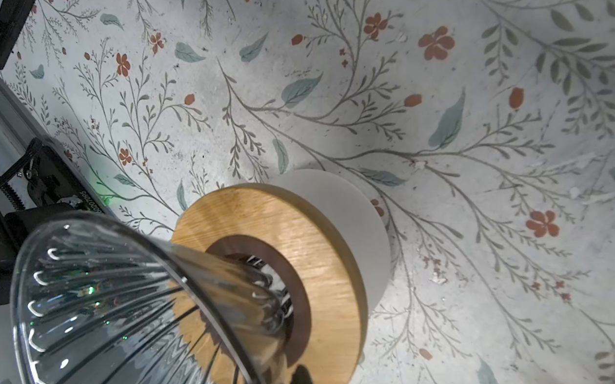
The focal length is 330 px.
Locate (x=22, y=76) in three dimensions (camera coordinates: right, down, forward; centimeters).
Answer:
(-32.5, -12.3, 34.9)

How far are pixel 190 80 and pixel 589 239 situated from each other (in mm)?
269

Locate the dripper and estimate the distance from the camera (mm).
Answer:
(133, 343), 126 mm

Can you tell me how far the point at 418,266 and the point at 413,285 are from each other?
1.2 cm

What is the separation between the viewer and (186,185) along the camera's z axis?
27.5 cm

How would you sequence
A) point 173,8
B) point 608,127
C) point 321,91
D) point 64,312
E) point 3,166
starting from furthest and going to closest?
point 3,166
point 173,8
point 321,91
point 608,127
point 64,312

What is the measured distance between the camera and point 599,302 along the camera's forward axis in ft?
0.581

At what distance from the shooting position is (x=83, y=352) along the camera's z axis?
0.117 metres

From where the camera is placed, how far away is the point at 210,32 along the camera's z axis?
24.2 cm

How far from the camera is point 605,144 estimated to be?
0.167 meters

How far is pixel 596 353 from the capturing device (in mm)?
181

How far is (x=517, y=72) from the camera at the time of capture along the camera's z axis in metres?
0.175

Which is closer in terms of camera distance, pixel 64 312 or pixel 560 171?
pixel 64 312

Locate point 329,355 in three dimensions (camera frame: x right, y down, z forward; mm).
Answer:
(8, 61, 130)

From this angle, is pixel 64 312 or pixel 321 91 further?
pixel 321 91

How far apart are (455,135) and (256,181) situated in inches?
5.33

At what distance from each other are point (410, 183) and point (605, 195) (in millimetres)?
88

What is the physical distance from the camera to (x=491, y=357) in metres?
0.201
